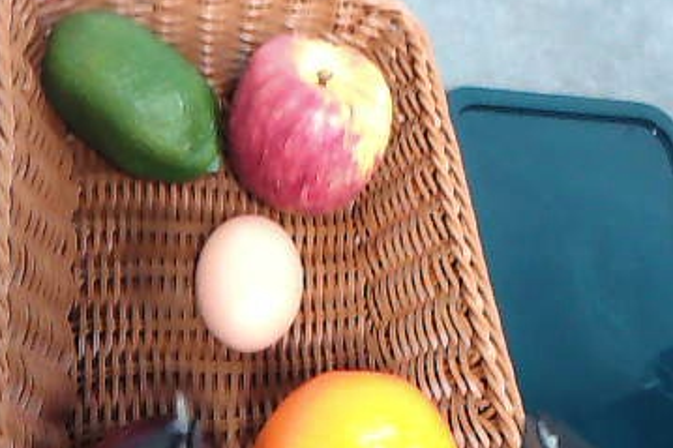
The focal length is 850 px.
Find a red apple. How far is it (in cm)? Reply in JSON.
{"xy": [310, 119], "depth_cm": 34.7}
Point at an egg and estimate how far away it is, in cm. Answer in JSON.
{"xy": [252, 268], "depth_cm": 34.0}
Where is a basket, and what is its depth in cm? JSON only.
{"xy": [85, 332], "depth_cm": 34.4}
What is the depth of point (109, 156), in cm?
36.9
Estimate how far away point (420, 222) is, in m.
0.381
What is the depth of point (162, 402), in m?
0.343
